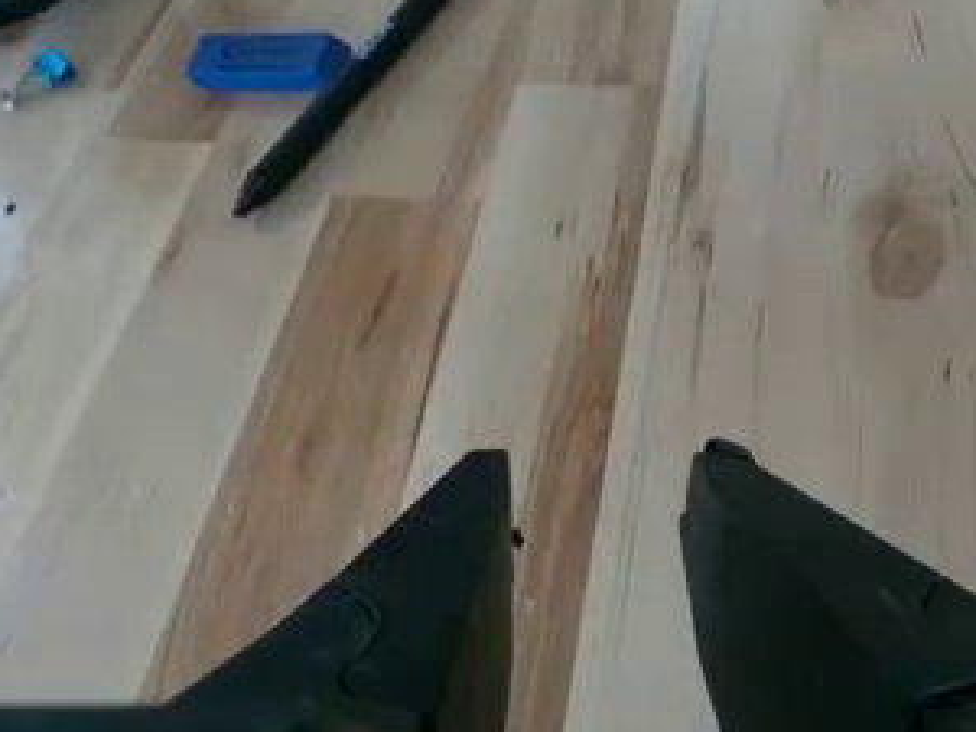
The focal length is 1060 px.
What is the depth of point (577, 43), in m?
0.317
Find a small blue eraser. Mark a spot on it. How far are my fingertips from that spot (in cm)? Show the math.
Where the fingertips would meet: at (616, 502), depth ≈ 11.0 cm
Small blue eraser: at (245, 63), depth ≈ 32.3 cm
Ahead = object depth − fingertip depth = 32.3 − 11.0 = 21.3 cm
Right of the fingertips ≈ -9.4 cm
Down from the fingertips ≈ -9.7 cm
Distance = √(ahead² + right² + down²) = √(21.3² + (-9.4)² + (-9.7)²) = 25.2 cm
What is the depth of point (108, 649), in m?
0.219
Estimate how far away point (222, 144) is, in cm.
31.0
